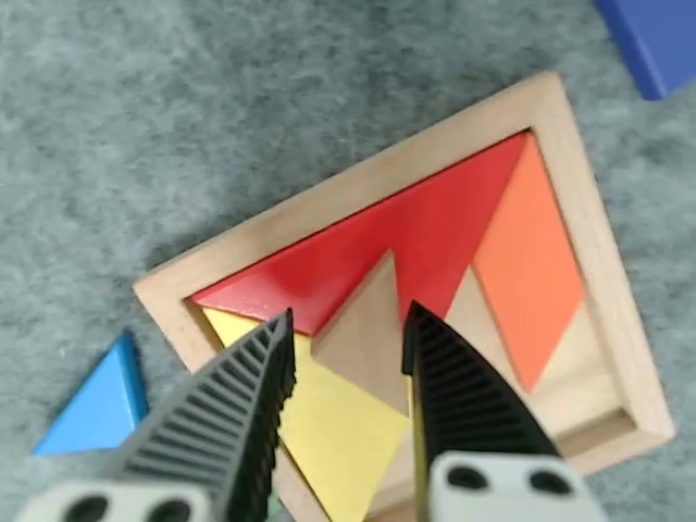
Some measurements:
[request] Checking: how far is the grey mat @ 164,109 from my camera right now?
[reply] 11.6 cm
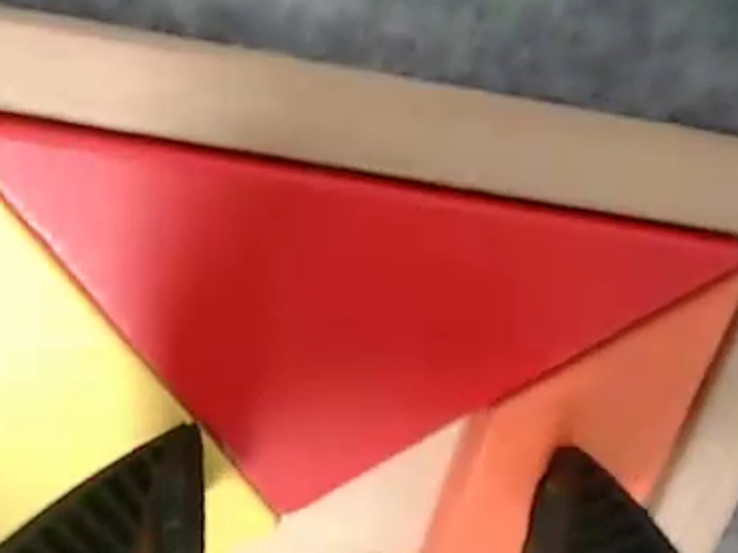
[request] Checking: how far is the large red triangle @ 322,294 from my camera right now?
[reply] 12.1 cm
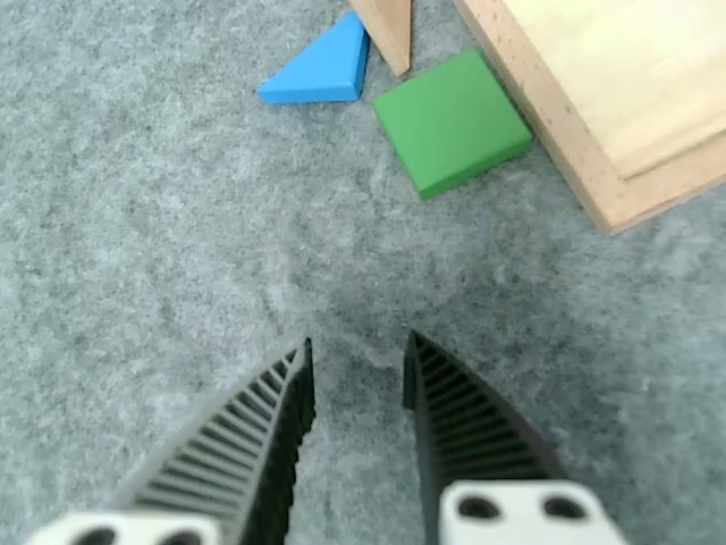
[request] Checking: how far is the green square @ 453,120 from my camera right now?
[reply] 14.4 cm
